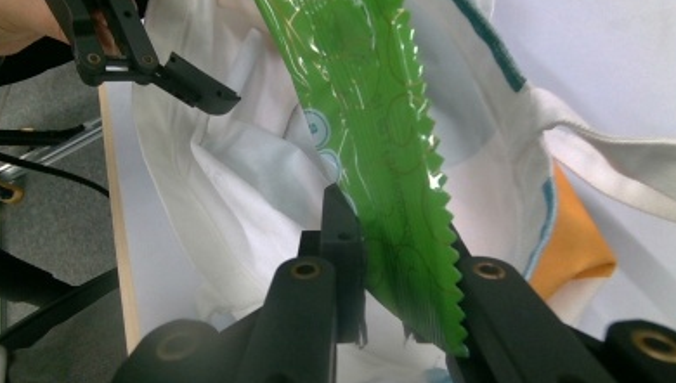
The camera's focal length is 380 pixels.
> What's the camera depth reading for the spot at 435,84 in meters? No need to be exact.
0.26 metres
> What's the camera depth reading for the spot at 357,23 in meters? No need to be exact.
0.08 metres
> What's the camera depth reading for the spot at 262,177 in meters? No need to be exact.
0.27 metres
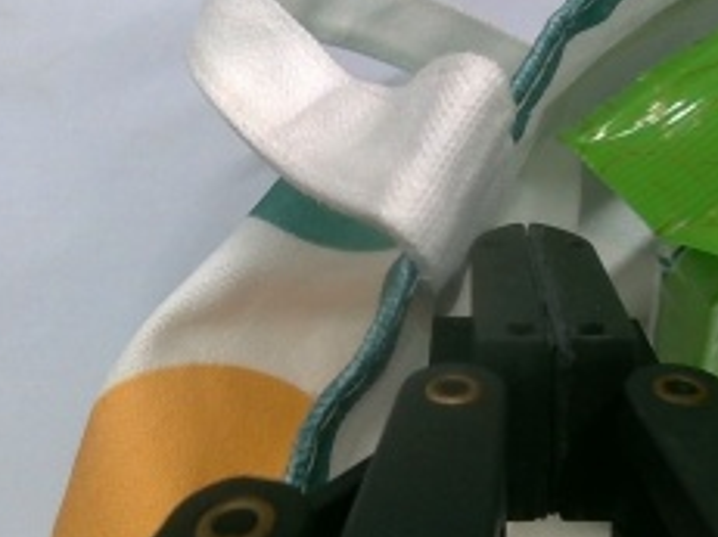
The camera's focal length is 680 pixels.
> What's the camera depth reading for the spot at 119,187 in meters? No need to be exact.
0.22 metres
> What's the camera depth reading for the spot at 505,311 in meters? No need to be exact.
0.08 metres
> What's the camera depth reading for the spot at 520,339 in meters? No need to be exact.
0.08 metres
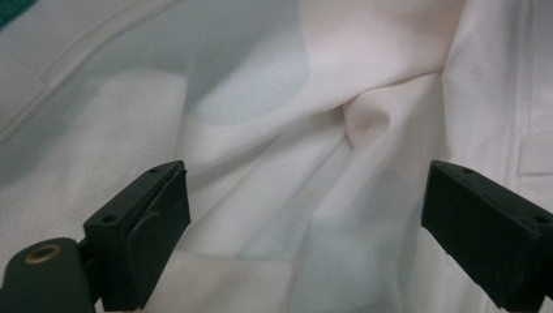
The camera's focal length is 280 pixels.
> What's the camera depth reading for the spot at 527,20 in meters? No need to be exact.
0.16 metres
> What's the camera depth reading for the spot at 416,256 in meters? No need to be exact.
0.14 metres
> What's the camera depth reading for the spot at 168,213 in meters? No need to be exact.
0.08 metres
